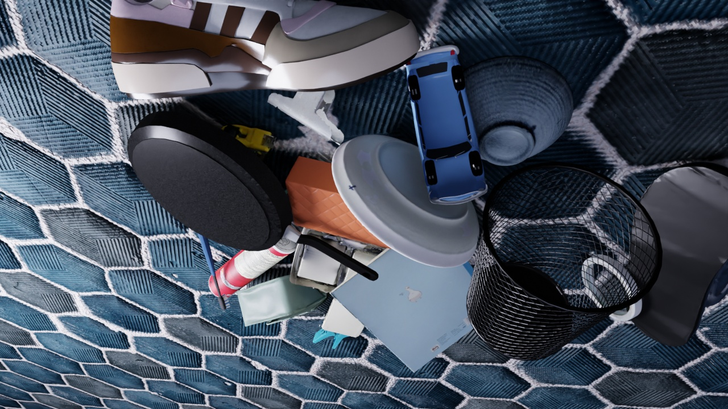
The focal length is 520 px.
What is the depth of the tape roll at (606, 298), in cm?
69.8
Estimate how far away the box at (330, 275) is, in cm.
77.0
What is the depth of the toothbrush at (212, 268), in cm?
82.7
